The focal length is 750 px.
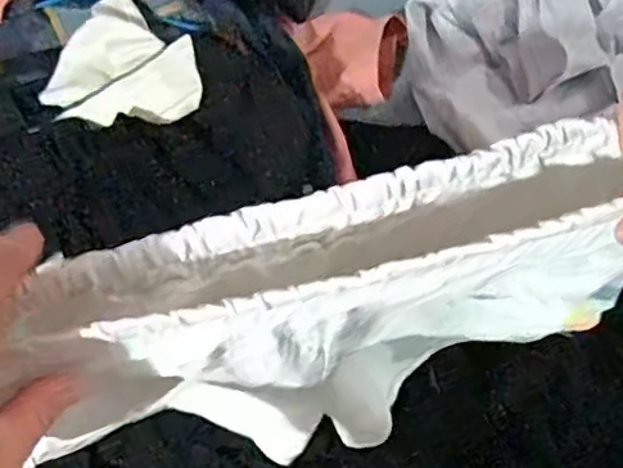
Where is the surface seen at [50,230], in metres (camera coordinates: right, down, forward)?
(-0.260, -0.002, 0.755)

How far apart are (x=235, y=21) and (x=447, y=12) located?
0.236 meters

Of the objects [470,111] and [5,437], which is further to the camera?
[470,111]

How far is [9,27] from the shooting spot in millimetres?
813

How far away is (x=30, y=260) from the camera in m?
0.277

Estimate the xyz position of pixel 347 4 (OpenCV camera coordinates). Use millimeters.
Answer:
(44, -272, 919)

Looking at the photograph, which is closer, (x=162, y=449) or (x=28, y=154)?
(x=162, y=449)

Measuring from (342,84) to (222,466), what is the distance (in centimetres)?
42.1

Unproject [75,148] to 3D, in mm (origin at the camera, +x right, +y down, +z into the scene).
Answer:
(-237, -84, 767)

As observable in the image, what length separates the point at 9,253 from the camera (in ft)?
0.886

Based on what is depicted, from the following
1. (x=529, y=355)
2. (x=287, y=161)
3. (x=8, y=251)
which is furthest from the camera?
(x=287, y=161)

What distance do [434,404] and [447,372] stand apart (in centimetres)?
3.1

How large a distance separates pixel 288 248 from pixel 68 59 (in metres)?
0.525

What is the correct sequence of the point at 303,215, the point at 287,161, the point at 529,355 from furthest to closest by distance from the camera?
1. the point at 287,161
2. the point at 529,355
3. the point at 303,215

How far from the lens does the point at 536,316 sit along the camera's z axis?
54.6 cm

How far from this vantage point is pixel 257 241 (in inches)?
14.07

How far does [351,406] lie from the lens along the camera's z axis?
0.597 m

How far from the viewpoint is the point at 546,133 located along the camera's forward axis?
0.368m

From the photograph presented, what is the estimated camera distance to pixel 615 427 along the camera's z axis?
0.652 meters

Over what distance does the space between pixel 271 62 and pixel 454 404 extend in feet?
1.308

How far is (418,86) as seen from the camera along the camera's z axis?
32.16 inches

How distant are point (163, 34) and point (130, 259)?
0.531 m
